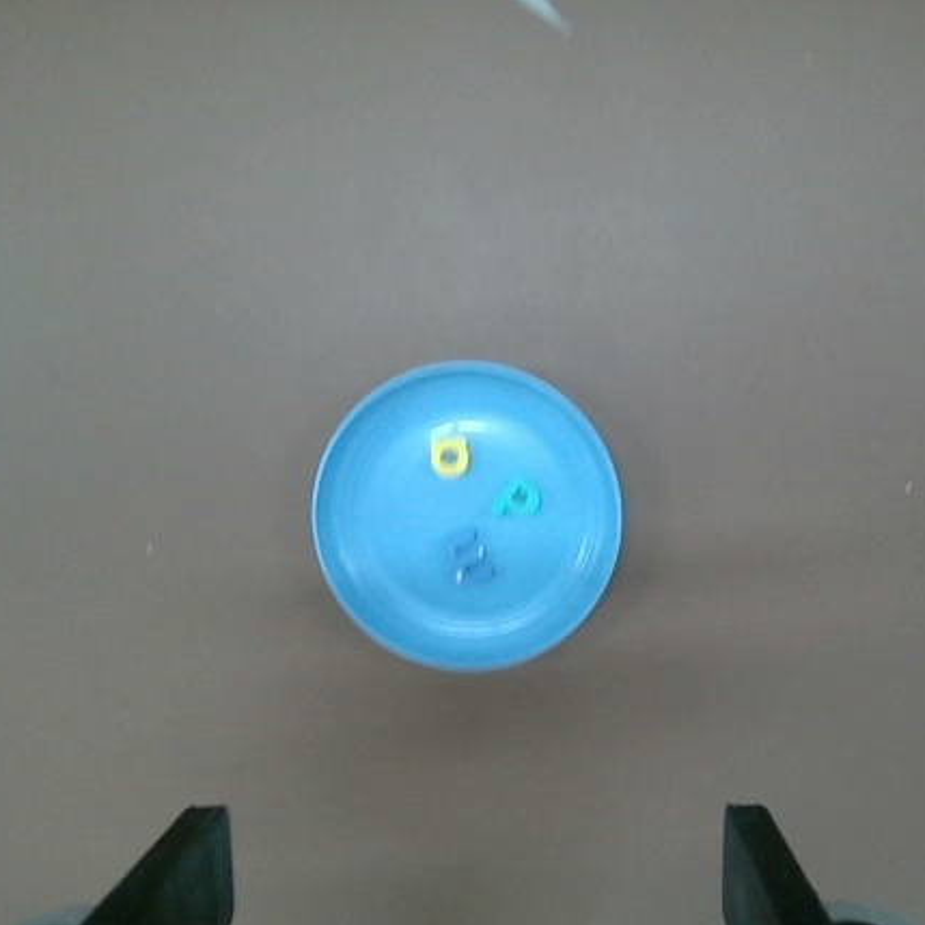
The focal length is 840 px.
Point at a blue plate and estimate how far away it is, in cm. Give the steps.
Pixel: (466, 509)
Edges: (313, 516), (622, 516)
Span in pixels = 622 - 313 = 309 px
Real span ~ 19.6 cm
Depth = focal length * real span / span in pixels = 840 * 19.6 / 309 = 53.3 cm
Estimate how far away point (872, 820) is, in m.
0.59
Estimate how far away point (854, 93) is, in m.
0.52
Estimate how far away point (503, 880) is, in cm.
59.5
